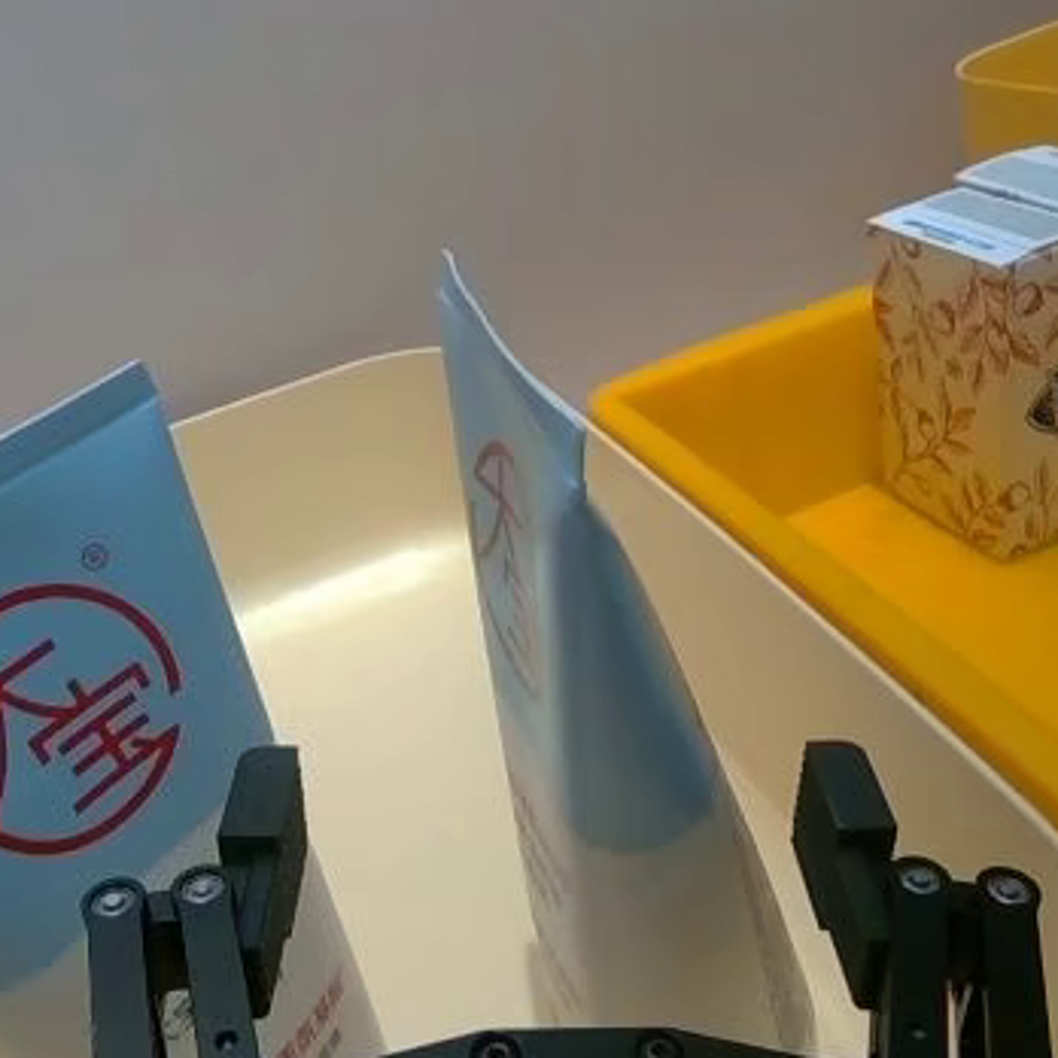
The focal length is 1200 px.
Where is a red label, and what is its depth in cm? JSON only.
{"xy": [77, 749], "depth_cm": 17.4}
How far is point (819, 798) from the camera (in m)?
0.170
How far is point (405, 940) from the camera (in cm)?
30.5
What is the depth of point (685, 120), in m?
0.452
